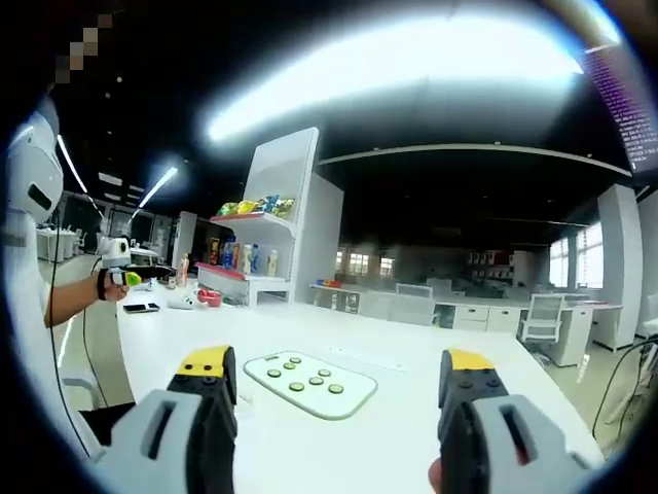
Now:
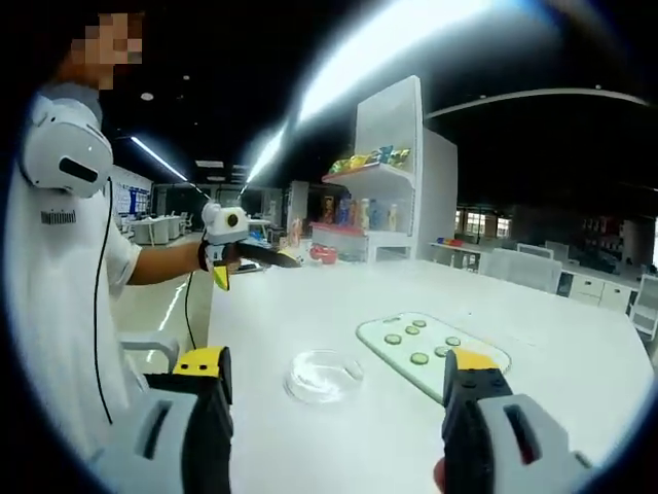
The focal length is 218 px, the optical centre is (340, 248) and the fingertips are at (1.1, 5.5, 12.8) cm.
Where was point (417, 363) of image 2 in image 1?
[295, 390]
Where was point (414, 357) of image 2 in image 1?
[292, 386]
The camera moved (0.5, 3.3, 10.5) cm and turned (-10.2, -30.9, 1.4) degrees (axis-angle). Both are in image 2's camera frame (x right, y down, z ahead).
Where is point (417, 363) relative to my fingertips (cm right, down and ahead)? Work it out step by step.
Same point in image 1: (295, 390)
Lens distortion: too large to triangulate
Depth by eye ≈ 29.3 cm
Right of the camera ≈ 12.2 cm
Down from the camera ≈ 18.3 cm
From the fingertips = (right, down, depth) − fingertips = (12.2, 18.3, 29.3) − (1.1, 5.5, 12.8) = (11.1, 12.8, 16.5) cm
Would the fingertips close on that exact spot? no
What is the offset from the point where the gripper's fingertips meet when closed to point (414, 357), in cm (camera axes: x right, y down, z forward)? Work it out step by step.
Same point in image 1: (292, 386)
Lens distortion: too large to triangulate
Depth by eye ≈ 30.6 cm
Right of the camera ≈ 12.1 cm
Down from the camera ≈ 17.8 cm
From the fingertips = (right, down, depth) − fingertips = (12.1, 17.8, 30.6) − (1.1, 5.5, 12.8) = (11.0, 12.3, 17.8) cm
Would the fingertips close on that exact spot? no
